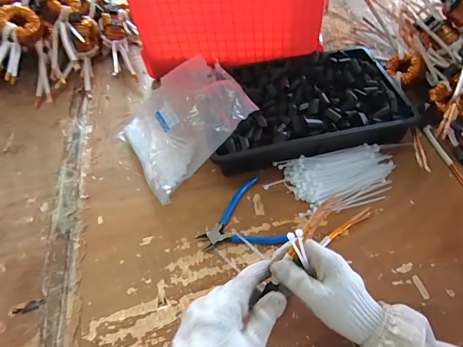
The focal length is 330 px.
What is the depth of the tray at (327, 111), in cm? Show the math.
Edges: (211, 156), (419, 115)
Physical size: about 40.8 cm
Apparent size = sqrt((419 - 211)^2 + (156 - 115)^2) = 212 px
Distance from the camera = focal length * physical size / apparent size = 330 * 40.8 / 212 = 63.5 cm
